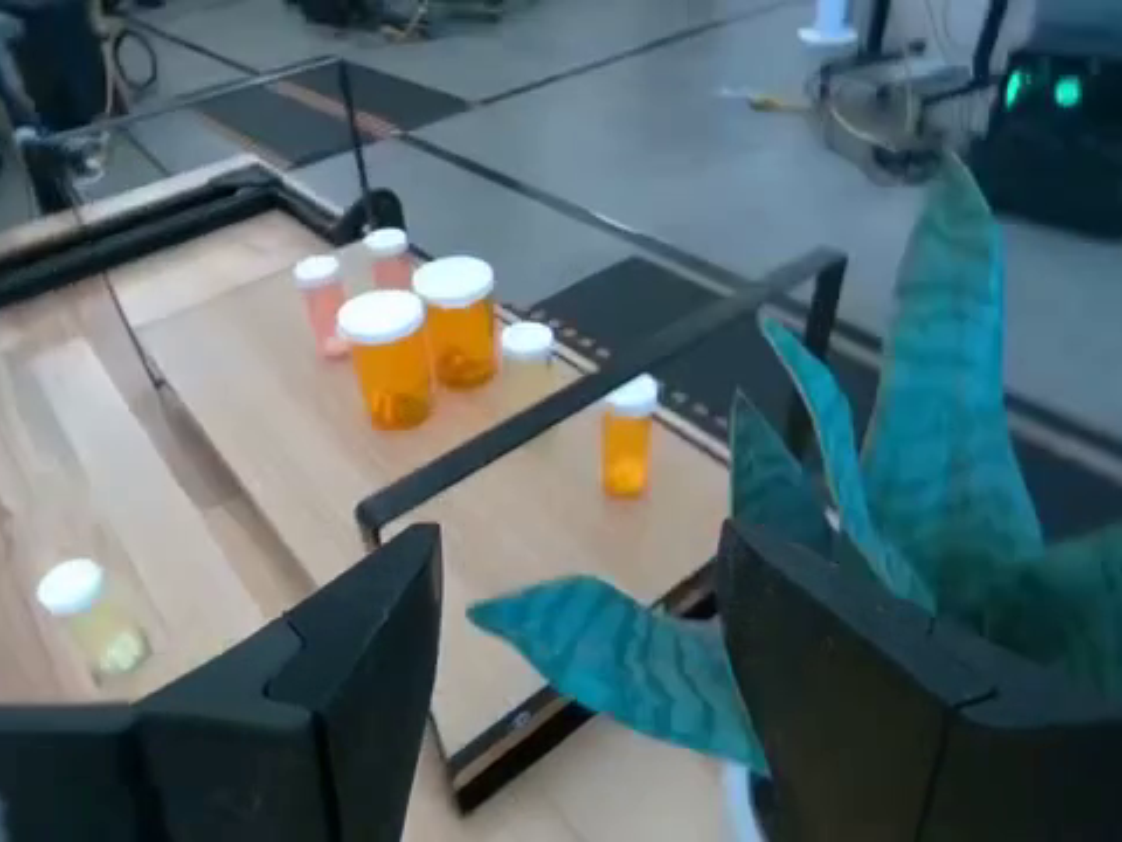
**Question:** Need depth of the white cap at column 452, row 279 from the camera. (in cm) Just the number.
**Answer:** 41.9

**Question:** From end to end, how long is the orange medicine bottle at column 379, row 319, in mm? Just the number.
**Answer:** 77

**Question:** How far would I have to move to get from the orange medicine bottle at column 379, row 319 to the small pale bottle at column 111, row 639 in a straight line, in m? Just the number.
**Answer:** 0.206

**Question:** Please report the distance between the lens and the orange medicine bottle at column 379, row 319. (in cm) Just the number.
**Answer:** 39.0

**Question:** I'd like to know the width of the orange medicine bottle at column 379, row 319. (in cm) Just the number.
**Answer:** 3.8

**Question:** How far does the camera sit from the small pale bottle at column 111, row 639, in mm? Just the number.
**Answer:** 369

